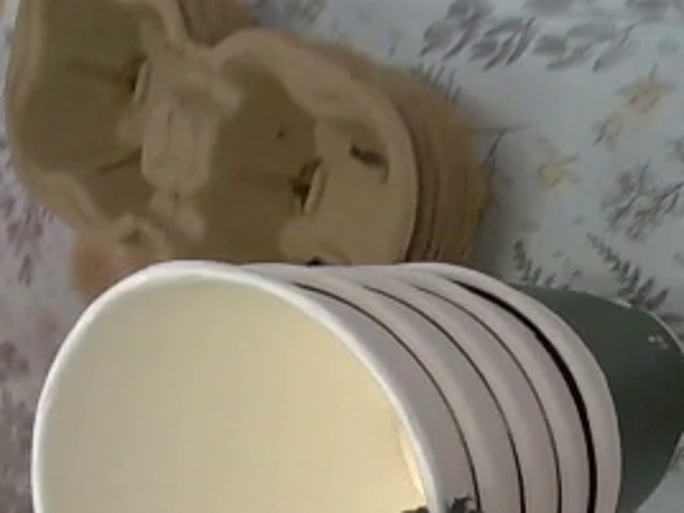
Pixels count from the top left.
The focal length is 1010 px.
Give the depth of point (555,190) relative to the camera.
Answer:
About 34.7 centimeters
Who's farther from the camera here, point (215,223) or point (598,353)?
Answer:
Point (215,223)
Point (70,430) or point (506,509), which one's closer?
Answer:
Point (506,509)
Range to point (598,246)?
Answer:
About 33.6 centimeters
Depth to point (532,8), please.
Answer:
About 35.3 centimeters
